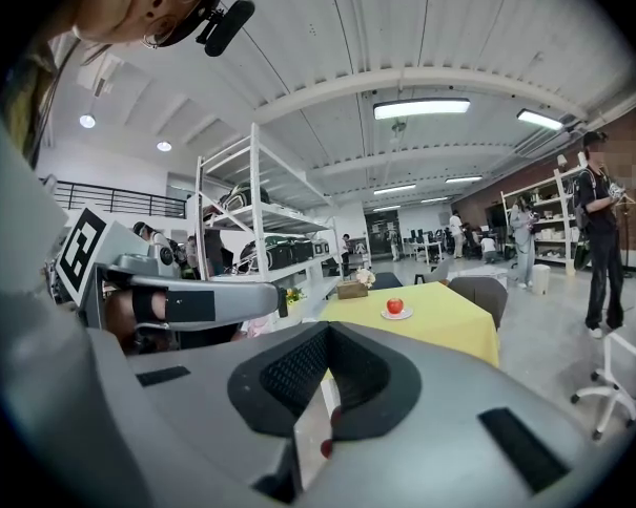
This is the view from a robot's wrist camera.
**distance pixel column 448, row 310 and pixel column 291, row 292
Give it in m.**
It comes to 1.07 metres.

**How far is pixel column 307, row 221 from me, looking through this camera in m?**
Depth: 1.59 metres.

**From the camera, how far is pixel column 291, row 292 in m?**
I'd say 1.28 metres.

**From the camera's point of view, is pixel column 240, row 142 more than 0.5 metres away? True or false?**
True.

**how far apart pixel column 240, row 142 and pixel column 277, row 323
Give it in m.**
Roughly 1.29 metres in a straight line.

